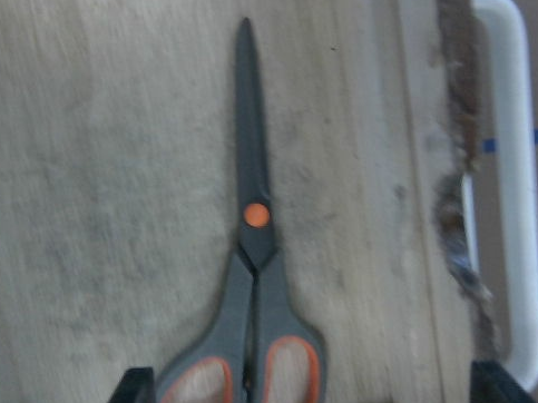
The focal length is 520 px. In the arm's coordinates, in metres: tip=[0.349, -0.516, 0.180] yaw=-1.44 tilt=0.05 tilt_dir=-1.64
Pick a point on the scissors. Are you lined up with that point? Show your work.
Scissors: pixel (203, 394)
Spot straight below the gripper: (291, 304)
Error right in the picture ≈ -0.040 m
Error up in the picture ≈ -0.041 m
Picture right, in the arm's axes = (cos(yaw), sin(yaw)) = (cos(-1.44), sin(-1.44)) = (0.130, -0.991)
Picture up, in the arm's axes = (-sin(yaw), cos(yaw)) = (0.991, 0.130)
Move = error right × picture right + error up × picture up = -0.040 × (0.130, -0.991) + (-0.041) × (0.991, 0.130) = (-0.046, 0.034) m
Goal = tip + move = (0.349, -0.516) + (-0.046, 0.034) = (0.303, -0.482) m
Length of the move = √((-0.046)² + 0.034²) = 0.057 m
Lined up (within 0.02 m)? 0.057 ≥ 0.02, so no
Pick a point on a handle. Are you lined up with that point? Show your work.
Handle: pixel (497, 12)
Spot straight below the gripper: (291, 304)
Error right in the picture ≈ 0.073 m
Error up in the picture ≈ 0.115 m
Picture right, in the arm's axes = (cos(yaw), sin(yaw)) = (cos(-1.44), sin(-1.44)) = (0.130, -0.991)
Picture up, in the arm's axes = (-sin(yaw), cos(yaw)) = (0.991, 0.130)
Move = error right × picture right + error up × picture up = 0.073 × (0.130, -0.991) + 0.115 × (0.991, 0.130) = (0.123, -0.057) m
Goal = tip + move = (0.349, -0.516) + (0.123, -0.057) = (0.472, -0.573) m
Length of the move = √(0.123² + (-0.057)²) = 0.136 m
Lined up (within 0.02 m)? 0.136 ≥ 0.02, so no
